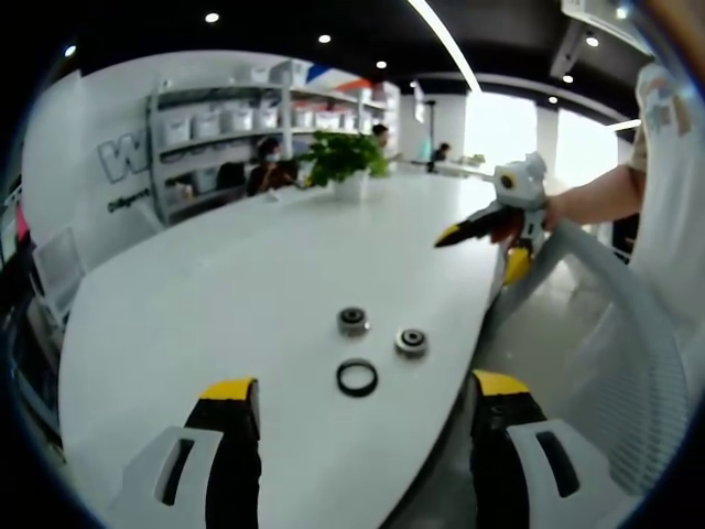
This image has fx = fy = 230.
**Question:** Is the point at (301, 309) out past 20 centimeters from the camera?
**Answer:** yes

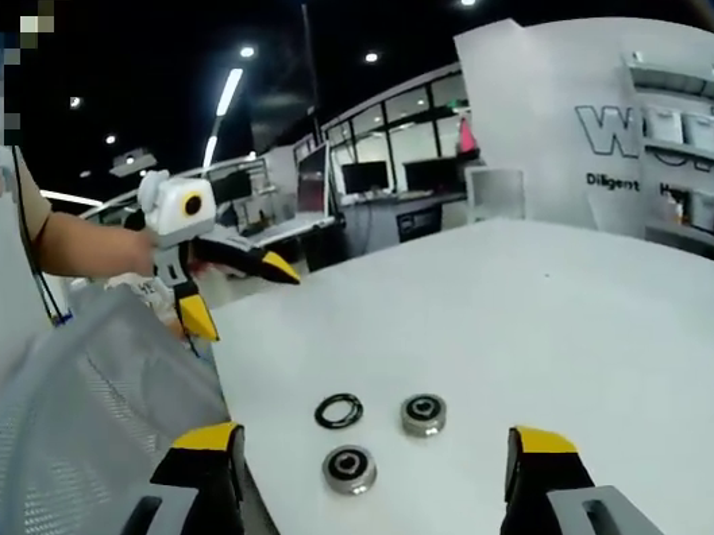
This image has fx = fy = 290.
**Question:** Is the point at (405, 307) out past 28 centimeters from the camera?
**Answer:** yes

